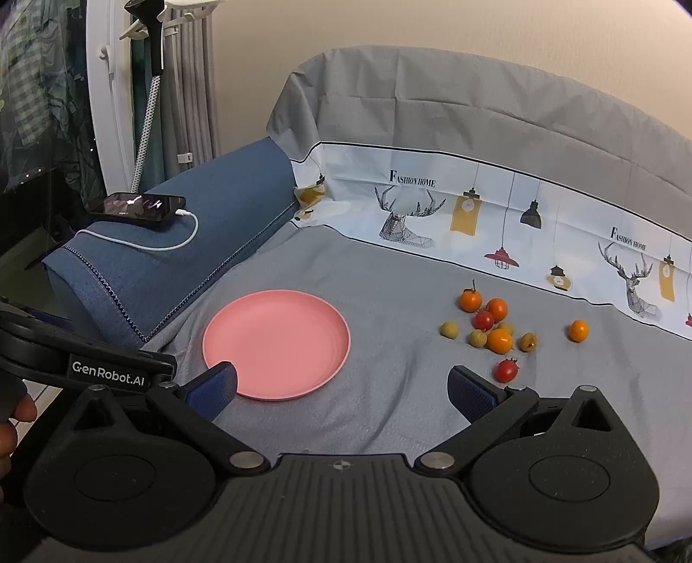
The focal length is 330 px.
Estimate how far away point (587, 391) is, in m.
0.075
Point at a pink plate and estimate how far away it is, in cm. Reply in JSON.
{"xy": [286, 343], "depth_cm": 44.2}
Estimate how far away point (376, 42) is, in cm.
70.9
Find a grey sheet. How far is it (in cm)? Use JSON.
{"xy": [388, 401], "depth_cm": 37.9}
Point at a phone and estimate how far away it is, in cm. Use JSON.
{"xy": [145, 210], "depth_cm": 40.4}
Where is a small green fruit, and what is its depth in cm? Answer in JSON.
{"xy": [450, 329], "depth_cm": 46.8}
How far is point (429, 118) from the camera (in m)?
0.659
